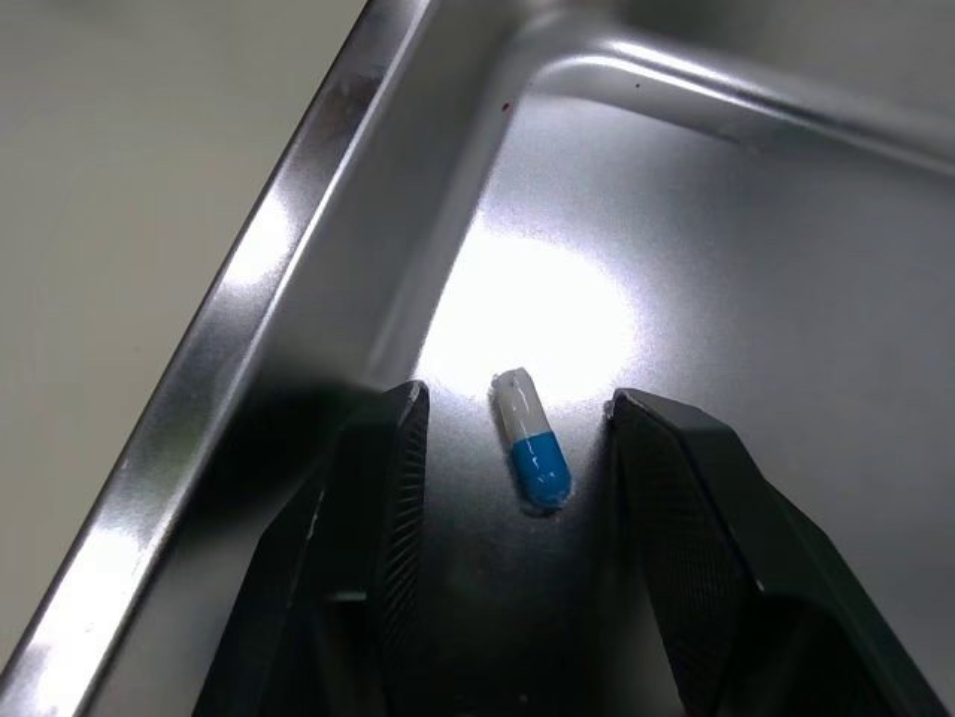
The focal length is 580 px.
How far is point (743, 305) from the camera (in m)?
0.118
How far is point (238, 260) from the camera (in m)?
0.084
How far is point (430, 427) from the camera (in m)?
0.106
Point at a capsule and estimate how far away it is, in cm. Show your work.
Position in the image: (542, 469)
Edge pixels: (508, 370), (554, 508)
Size in the image = sqrt((554 - 508)^2 + (508 - 370)^2) = 145 px
Real size: about 2.6 cm
Depth = focal length * real size / size in the image = 580 * 2.6 / 145 = 10.4 cm
